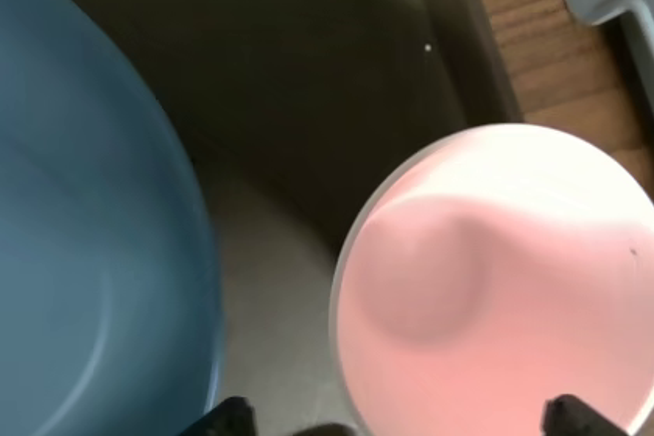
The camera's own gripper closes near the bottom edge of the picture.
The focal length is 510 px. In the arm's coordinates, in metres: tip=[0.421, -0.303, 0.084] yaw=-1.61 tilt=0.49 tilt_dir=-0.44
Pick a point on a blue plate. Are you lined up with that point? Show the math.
Blue plate: pixel (58, 319)
Where the gripper would land: (386, 414)
Error right in the image ≈ -0.092 m
Error up in the image ≈ 0.007 m
Image right, in the arm's axes = (cos(yaw), sin(yaw)) = (cos(-1.61), sin(-1.61)) = (-0.039, -0.999)
Image up, in the arm's axes = (-sin(yaw), cos(yaw)) = (0.999, -0.039)
Move = error right × image right + error up × image up = -0.092 × (-0.039, -0.999) + 0.007 × (0.999, -0.039) = (0.011, 0.092) m
Goal = tip + move = (0.421, -0.303) + (0.011, 0.092) = (0.432, -0.211) m
Length of the move = √(0.011² + 0.092²) = 0.093 m
Lined up (within 0.02 m)? 0.093 ≥ 0.02, so no
